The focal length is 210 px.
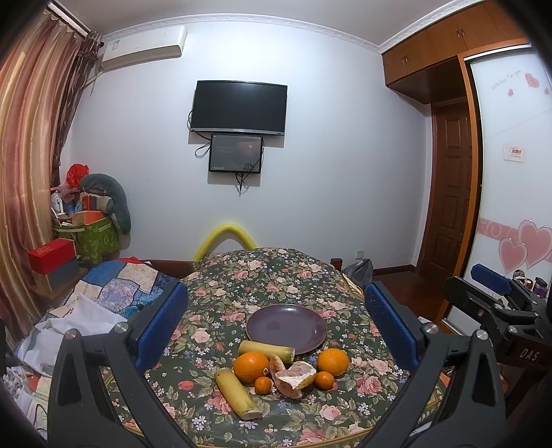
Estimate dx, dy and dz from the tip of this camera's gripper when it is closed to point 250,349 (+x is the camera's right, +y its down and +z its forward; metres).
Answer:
(-0.052, 0.217, 0.233)

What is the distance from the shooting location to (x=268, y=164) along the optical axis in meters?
1.64

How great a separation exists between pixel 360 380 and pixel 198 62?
213.2 centimetres

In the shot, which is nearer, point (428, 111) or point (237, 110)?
point (237, 110)

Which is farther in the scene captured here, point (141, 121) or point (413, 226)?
point (413, 226)

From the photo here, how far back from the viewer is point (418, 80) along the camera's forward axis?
1.31 m

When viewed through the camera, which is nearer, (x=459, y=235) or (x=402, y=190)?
(x=459, y=235)

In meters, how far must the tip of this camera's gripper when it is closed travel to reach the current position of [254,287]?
0.60

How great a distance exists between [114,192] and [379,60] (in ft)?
9.35

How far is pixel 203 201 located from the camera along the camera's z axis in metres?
1.61

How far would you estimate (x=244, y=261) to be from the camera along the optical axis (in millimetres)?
861

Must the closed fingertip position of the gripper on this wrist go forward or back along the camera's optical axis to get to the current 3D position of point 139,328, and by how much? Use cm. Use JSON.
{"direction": "back", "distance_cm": 6.5}

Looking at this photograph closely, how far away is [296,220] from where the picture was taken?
1.79 meters

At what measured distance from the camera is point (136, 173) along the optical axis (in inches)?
56.69

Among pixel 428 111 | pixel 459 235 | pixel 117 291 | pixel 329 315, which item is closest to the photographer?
pixel 329 315

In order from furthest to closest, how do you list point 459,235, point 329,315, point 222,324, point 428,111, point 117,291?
point 428,111
point 459,235
point 117,291
point 329,315
point 222,324

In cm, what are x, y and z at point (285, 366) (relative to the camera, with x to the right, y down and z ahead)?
(1.8, 28.1, 34.4)

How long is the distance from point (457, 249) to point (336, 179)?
1454 millimetres

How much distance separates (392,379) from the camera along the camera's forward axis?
0.951ft

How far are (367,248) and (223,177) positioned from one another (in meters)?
1.53

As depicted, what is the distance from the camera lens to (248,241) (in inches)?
67.62

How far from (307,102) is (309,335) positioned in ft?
5.67

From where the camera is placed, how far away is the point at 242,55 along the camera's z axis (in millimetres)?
1389

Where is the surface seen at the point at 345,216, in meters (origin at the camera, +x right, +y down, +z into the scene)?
(0.633, -0.056, 1.874)

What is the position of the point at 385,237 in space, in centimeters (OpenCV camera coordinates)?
(115.3, 15.7, 203.1)

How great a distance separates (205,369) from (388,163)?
84.84 inches

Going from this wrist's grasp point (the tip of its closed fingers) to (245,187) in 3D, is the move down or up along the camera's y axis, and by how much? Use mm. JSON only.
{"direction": "up", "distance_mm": 315}
